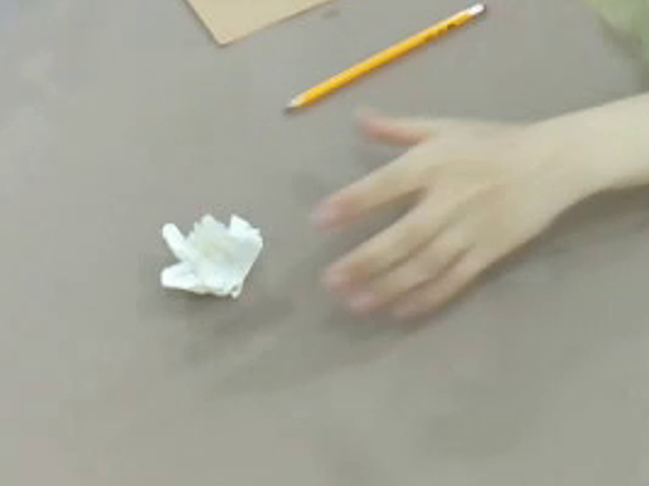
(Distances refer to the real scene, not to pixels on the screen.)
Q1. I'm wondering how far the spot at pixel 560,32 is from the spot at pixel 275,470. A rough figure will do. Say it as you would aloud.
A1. Forty centimetres

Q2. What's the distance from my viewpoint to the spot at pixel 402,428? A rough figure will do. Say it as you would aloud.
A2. Fifty centimetres

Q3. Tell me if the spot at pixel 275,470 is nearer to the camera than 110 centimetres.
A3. Yes

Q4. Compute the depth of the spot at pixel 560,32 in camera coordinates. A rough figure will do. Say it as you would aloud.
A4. Sixty-six centimetres

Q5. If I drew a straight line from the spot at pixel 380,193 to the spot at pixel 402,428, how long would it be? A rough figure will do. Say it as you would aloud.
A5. Fourteen centimetres

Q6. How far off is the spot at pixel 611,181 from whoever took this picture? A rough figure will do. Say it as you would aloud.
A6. Fifty-one centimetres

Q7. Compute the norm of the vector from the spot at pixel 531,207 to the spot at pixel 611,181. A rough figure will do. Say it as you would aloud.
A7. Six centimetres

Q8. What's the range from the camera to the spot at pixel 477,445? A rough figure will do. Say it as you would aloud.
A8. Fifty centimetres

